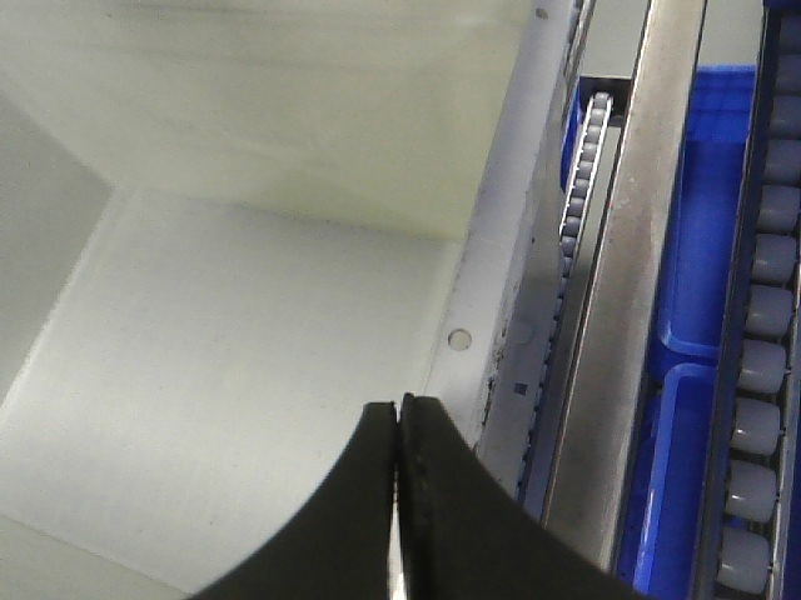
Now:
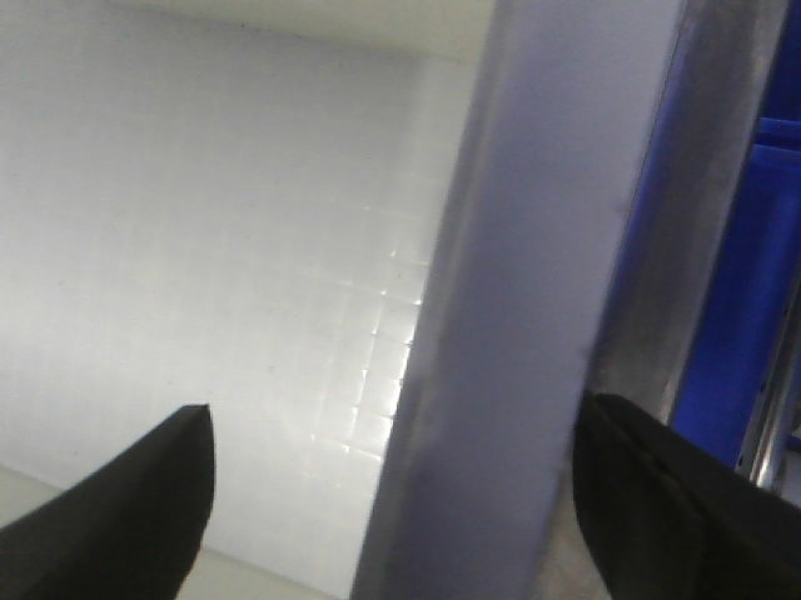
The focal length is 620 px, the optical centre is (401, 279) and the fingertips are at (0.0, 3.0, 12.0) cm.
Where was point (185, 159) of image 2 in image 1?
[274, 303]
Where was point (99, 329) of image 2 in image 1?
[186, 424]
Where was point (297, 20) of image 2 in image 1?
[365, 216]
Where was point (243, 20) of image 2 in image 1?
[328, 217]
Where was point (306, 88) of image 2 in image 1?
[365, 259]
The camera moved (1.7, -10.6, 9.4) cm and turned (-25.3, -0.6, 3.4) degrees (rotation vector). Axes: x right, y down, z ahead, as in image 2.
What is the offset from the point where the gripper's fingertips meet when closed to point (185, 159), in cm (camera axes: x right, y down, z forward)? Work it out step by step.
Match in image 1: (274, 303)
Lens distortion: small
With the camera's turn undone = (274, 303) rotated by (25.3, 0.6, -3.4) degrees = (264, 24)
Shift in y = 24 - 159 = -135 px
Pixels from centre = 24 - 279 = -255 px
Depth = (focal length × move down - pixels from centre × move ahead) / shift = (620 × (-10.6) - (-255) × 9.4) / (-135) = (-6572 - (-2397)) / (-135) = -4175 / (-135) = 30.9 cm
Right of the camera = (x - centre x) × depth / focal length = (185 - 401) × 30.9 / 620 = -10.8 cm
Down from the camera = (y - centre y) × depth / focal length = (159 - 279) × 30.9 / 620 = -6.0 cm
From the fingertips = (right, down, depth) - fingertips = (-10.8, -6.0, 30.9) - (0.0, 3.0, 12.0) = (-10.8, -9.0, 18.9) cm
Is that point where the fingertips would close? no
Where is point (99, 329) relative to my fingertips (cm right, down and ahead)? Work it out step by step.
Match in image 1: (186, 424)
Lens distortion: small
With the camera's turn undone = (186, 424) rotated by (25.3, 0.6, -3.4) degrees = (196, 158)
Shift in y = 158 - 329 = -171 px
Pixels from centre = 158 - 279 = -121 px
Depth = (focal length × move down - pixels from centre × move ahead) / shift = (620 × (-10.6) - (-121) × 9.4) / (-171) = (-6572 - (-1137.4)) / (-171) = -5434.6 / (-171) = 31.8 cm
Right of the camera ≈ -15.3 cm
Down from the camera ≈ 2.5 cm
From the fingertips = (right, down, depth) - fingertips = (-15.3, 2.5, 31.8) - (0.0, 3.0, 12.0) = (-15.3, -0.5, 19.8) cm
Is that point where the fingertips would close? no
